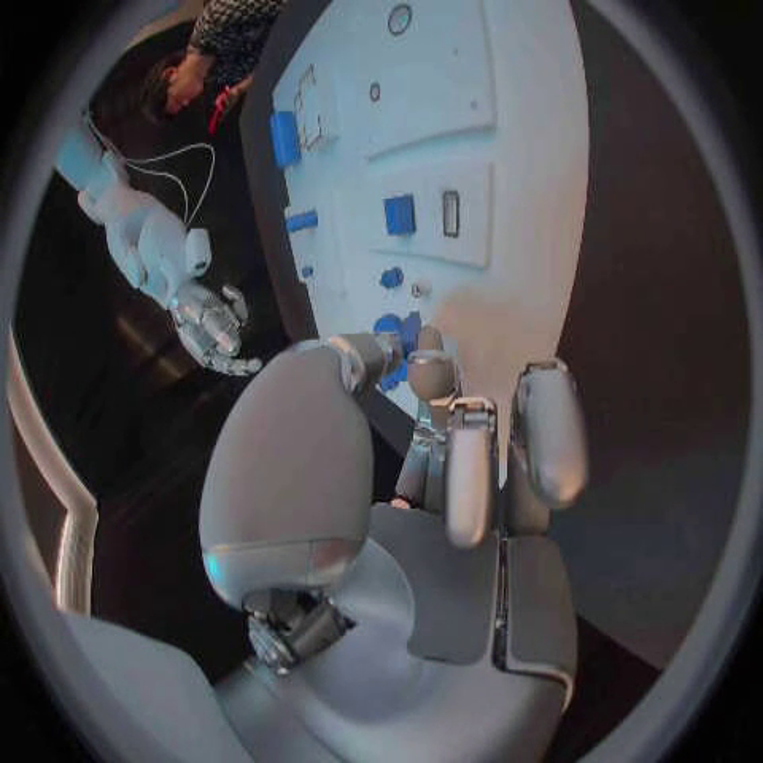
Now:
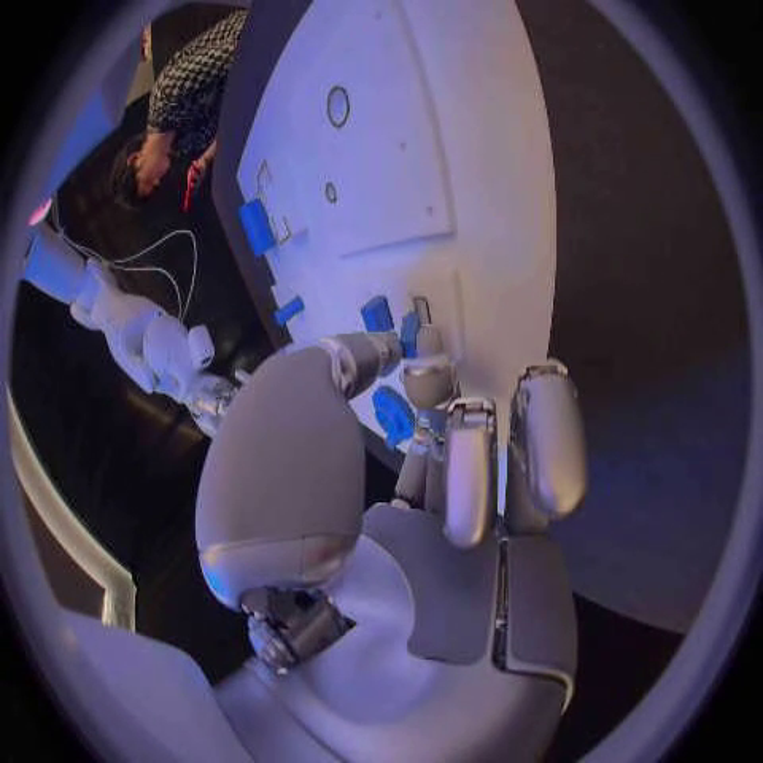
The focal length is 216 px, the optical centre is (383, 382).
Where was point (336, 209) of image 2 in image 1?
[376, 107]
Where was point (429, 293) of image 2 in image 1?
[461, 188]
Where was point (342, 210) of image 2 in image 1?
[382, 108]
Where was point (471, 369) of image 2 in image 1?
[493, 282]
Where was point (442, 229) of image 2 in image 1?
[484, 122]
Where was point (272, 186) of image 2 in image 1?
[314, 88]
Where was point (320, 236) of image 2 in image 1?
[351, 140]
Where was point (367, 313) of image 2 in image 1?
[390, 203]
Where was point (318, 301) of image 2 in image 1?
[334, 214]
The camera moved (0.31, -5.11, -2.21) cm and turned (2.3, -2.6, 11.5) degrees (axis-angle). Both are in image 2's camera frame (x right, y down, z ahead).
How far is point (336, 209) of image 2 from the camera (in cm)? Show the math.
In image 1: (376, 107)
Lens distortion: too large to triangulate
Estimated depth: about 13.9 cm
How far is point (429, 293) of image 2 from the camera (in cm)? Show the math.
In image 1: (461, 188)
Lens distortion: too large to triangulate
Estimated depth: about 12.9 cm
